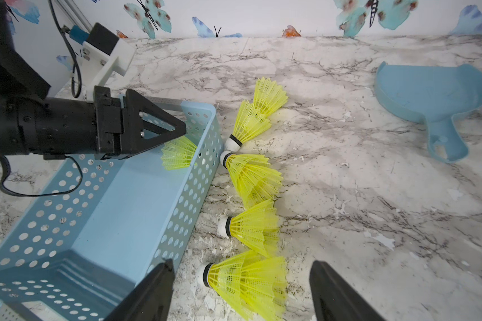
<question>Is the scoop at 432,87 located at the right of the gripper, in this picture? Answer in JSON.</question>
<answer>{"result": true}</answer>
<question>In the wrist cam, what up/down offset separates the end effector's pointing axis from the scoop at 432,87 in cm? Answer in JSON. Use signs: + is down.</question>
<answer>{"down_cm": -5.9}</answer>
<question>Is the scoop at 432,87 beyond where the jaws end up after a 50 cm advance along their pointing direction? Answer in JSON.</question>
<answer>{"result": false}</answer>
